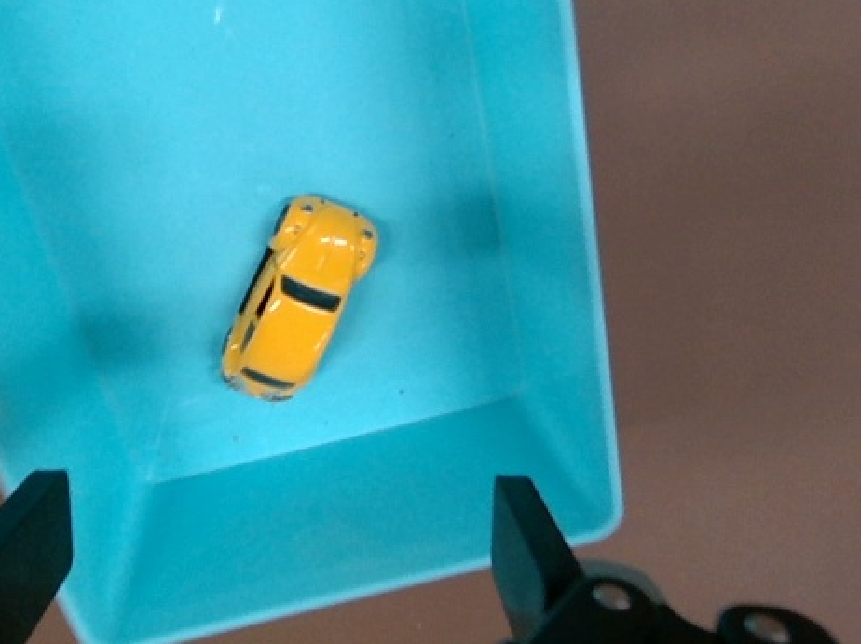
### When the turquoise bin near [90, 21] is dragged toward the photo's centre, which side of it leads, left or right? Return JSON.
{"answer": "right"}

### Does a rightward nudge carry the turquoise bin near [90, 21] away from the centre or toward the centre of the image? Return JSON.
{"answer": "toward the centre"}

